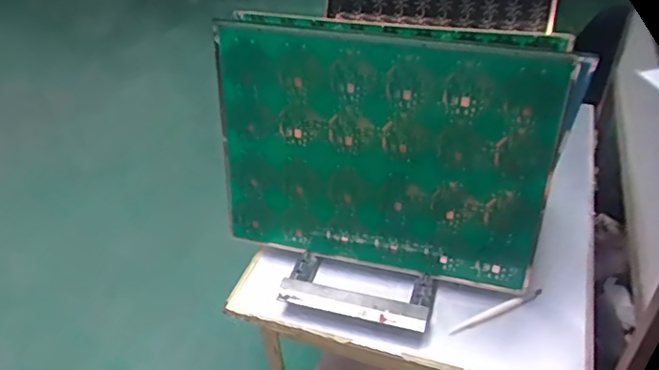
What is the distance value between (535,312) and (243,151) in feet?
1.45

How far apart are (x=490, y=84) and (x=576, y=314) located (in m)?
0.34

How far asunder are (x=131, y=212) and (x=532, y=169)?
4.576 ft

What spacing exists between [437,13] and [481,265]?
498mm

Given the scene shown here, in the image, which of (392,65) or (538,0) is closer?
(392,65)

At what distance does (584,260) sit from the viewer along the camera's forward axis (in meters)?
0.80

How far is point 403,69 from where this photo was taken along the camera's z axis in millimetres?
647

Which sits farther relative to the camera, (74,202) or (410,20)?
(74,202)

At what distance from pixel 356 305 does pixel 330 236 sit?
11.2cm

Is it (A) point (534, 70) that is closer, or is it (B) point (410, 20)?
(A) point (534, 70)

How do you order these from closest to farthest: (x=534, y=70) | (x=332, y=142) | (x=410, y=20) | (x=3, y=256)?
1. (x=534, y=70)
2. (x=332, y=142)
3. (x=410, y=20)
4. (x=3, y=256)

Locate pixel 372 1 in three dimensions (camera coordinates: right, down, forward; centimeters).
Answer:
(8.0, -33.8, 103.5)

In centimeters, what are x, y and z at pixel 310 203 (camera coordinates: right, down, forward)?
(-2.5, 2.5, 76.7)

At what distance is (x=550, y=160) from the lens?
25.69 inches

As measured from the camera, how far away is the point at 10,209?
1627 millimetres

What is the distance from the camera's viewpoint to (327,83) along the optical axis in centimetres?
68.8

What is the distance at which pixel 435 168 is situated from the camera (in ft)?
2.24

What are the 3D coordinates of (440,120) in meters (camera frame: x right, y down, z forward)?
(0.130, -0.075, 0.658)

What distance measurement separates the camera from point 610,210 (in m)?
1.06

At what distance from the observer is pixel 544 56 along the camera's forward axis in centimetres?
59.5

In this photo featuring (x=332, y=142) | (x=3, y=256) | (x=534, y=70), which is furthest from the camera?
(x=3, y=256)

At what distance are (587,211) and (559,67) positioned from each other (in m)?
0.36

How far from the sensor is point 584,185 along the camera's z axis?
1.00 metres
